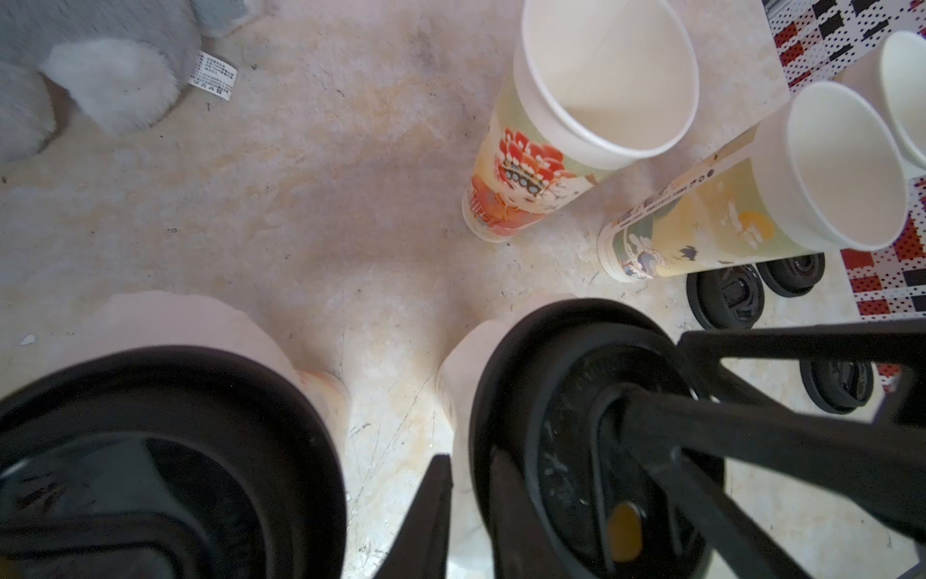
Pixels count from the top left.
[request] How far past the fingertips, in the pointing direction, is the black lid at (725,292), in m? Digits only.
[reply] 0.23
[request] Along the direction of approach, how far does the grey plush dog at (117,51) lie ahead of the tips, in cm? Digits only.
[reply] 18
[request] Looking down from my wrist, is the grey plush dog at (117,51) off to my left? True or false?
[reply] True.
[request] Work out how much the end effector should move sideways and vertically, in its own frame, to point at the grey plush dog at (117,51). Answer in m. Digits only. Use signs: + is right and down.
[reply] -0.21, -0.12
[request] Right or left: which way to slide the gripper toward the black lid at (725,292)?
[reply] right
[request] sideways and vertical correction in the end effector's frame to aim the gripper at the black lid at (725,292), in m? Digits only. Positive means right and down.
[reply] 0.26, 0.07
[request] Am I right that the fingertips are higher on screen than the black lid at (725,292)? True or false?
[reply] False.
